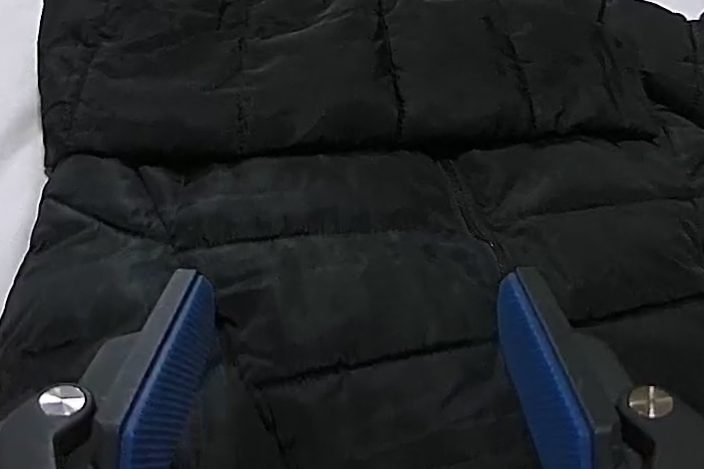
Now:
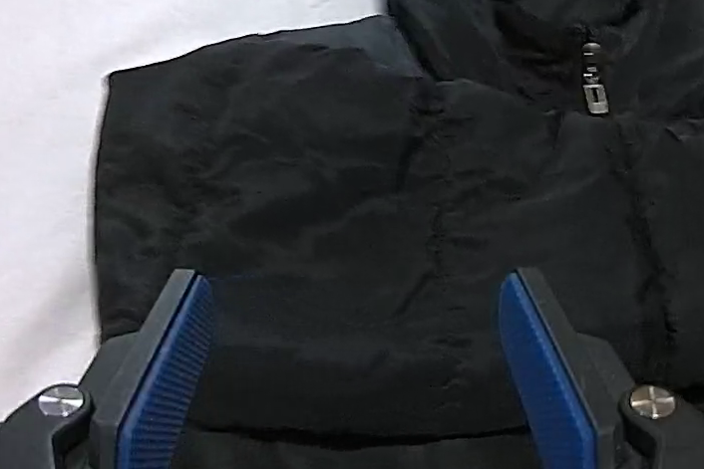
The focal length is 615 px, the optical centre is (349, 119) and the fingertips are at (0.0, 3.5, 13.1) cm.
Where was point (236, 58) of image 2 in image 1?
out of view
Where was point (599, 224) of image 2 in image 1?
[349, 44]
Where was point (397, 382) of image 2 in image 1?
[212, 125]
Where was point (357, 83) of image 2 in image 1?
out of view
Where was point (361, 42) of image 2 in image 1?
out of view
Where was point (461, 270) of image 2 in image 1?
[254, 65]
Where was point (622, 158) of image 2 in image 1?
[375, 10]
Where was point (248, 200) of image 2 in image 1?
[127, 38]
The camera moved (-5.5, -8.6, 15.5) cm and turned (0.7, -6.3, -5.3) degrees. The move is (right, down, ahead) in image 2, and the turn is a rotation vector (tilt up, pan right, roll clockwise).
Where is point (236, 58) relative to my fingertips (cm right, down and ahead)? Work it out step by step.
Same point in image 1: out of view, so can't triangulate
Depth by eye ≈ 25.9 cm
Right of the camera = (x - centre x) × depth / focal length = (236 - 349) × 25.9 / 615 = -4.8 cm
Down from the camera = (y - centre y) × depth / focal length = (58 - 119) × 25.9 / 615 = -2.6 cm
From the fingertips = (right, down, depth) - fingertips = (-4.8, -2.6, 25.9) - (0.0, 3.5, 13.1) = (-4.8, -6.1, 12.8) cm
Would the fingertips close on that exact spot? no
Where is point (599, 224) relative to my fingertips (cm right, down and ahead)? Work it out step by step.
Same point in image 1: (349, 44)
Lens distortion: too large to triangulate
Depth by eye ≈ 23.6 cm
Right of the camera ≈ 10.3 cm
Down from the camera ≈ 4.3 cm
From the fingertips = (right, down, depth) - fingertips = (10.3, 4.3, 23.6) - (0.0, 3.5, 13.1) = (10.3, 0.8, 10.5) cm
Would the fingertips close on that exact spot? no
